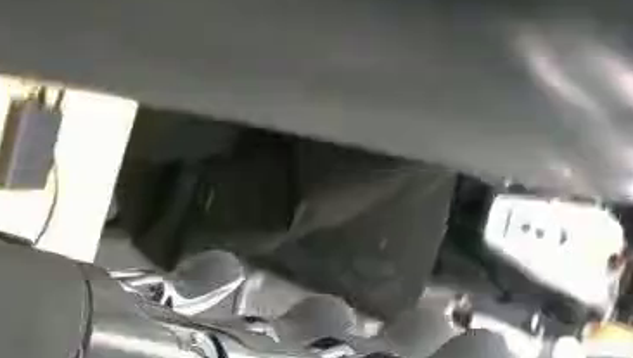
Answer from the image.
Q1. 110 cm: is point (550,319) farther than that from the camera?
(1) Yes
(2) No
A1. (1)

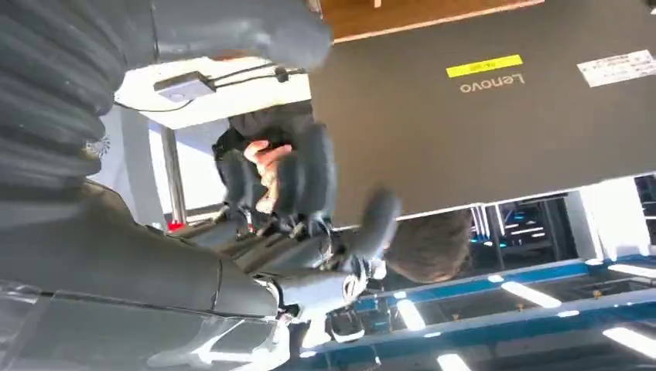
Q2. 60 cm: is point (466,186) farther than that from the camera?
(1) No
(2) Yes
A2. (1)

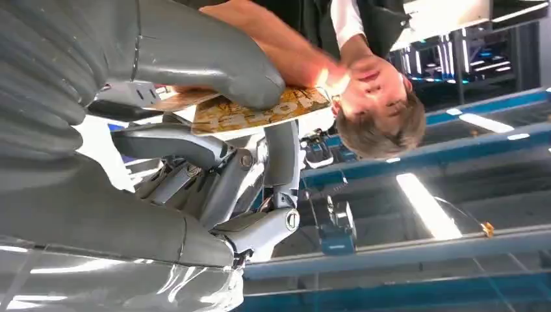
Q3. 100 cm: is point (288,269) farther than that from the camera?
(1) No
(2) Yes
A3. (2)

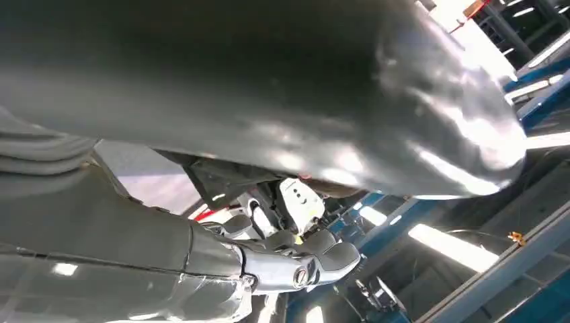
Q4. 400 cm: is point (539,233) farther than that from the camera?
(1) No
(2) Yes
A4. (1)

